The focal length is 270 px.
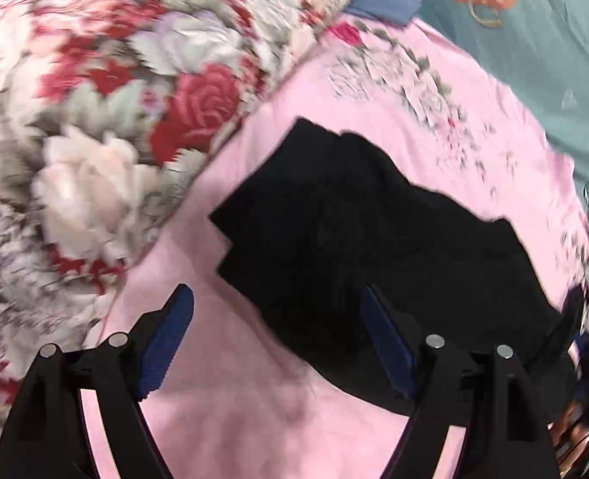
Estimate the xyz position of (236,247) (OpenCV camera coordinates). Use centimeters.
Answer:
(-3.8, 0.6, 17.1)

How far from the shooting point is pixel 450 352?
0.225 ft

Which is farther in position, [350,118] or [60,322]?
[350,118]

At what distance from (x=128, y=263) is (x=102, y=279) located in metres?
0.021

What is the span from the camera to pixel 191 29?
0.108 metres

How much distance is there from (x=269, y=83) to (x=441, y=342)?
20.7 centimetres

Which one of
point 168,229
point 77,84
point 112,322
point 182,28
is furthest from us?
point 168,229

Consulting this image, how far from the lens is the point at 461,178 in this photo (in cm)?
28.0

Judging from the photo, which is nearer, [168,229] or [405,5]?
[168,229]

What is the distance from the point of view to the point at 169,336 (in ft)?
0.281

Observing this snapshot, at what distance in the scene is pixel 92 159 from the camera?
0.286 feet

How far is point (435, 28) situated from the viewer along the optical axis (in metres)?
0.365

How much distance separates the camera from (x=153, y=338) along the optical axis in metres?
0.074

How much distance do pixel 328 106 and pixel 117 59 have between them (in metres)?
0.209

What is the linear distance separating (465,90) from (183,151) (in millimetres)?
457

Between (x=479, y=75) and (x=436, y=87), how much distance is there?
216mm

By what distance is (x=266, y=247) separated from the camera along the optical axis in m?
0.170

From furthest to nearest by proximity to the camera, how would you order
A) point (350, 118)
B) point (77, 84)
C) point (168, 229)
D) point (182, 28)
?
point (350, 118) → point (168, 229) → point (182, 28) → point (77, 84)

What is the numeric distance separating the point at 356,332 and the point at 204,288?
10.0cm

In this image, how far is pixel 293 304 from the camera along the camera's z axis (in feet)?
0.536

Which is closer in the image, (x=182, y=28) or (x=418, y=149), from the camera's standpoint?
(x=182, y=28)

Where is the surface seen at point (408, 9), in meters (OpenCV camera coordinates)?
(0.201, -0.369, 0.284)

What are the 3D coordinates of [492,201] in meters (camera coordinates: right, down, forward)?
(0.276, -0.046, 0.292)
